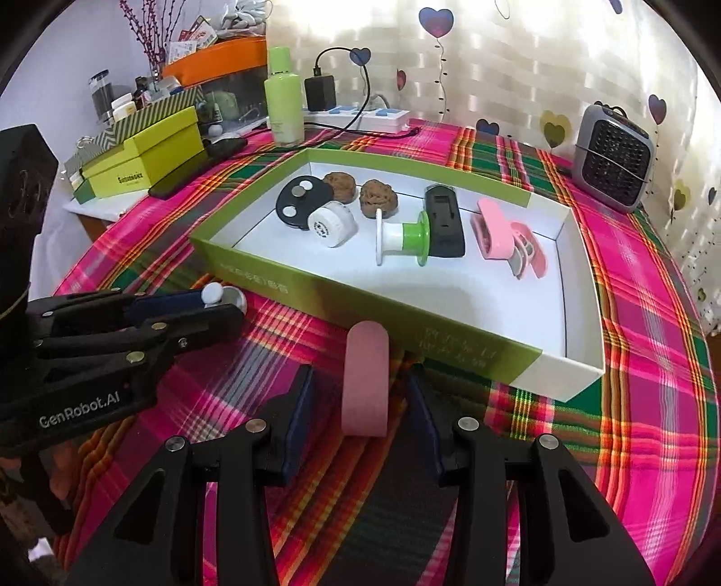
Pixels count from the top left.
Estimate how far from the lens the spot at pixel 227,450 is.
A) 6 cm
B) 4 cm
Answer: A
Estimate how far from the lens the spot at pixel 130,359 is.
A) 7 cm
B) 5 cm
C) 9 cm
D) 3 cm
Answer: A
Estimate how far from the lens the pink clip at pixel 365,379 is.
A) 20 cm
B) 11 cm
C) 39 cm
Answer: B
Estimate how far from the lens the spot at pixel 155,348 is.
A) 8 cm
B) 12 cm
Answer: A
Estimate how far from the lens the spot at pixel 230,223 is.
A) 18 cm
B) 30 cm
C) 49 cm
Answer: A
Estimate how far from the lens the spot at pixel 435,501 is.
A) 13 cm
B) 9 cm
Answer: B
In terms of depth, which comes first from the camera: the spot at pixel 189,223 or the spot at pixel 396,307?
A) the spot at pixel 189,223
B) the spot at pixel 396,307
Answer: B
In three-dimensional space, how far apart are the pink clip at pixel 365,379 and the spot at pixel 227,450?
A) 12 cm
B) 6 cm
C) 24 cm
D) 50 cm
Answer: B
